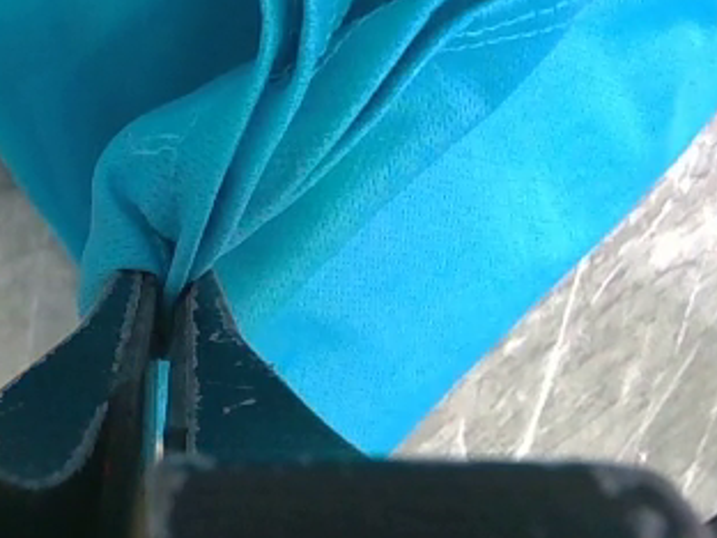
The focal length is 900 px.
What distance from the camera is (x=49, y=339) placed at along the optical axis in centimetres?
20.0

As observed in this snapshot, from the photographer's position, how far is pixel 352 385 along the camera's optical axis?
0.749 feet

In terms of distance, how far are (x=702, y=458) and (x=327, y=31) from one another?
13.66 inches

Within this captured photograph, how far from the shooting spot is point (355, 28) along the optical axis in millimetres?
157

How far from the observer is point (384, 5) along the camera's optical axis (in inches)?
6.24

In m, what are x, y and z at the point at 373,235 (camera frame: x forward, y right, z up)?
(0.206, 0.003, 0.008)

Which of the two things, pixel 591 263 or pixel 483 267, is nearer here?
pixel 483 267

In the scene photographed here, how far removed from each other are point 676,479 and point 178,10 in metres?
0.343

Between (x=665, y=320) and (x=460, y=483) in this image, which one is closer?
(x=460, y=483)

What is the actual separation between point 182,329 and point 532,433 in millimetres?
250

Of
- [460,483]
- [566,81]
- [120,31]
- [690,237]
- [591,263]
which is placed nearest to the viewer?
[460,483]

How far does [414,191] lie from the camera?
20.9 cm

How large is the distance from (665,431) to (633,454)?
20mm

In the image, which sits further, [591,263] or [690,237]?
[690,237]

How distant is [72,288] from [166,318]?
0.088 metres

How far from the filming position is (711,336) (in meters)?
0.397

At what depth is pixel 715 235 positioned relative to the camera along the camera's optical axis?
0.367 m

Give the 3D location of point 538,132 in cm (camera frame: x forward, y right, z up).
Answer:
(23.3, 4.5, 3.5)

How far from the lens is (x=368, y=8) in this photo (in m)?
0.166

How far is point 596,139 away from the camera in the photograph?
0.251m

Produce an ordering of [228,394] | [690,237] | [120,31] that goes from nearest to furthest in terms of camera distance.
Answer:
1. [228,394]
2. [120,31]
3. [690,237]

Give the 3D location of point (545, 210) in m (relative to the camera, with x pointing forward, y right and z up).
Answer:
(0.249, 0.049, 0.016)

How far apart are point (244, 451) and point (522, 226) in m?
0.177
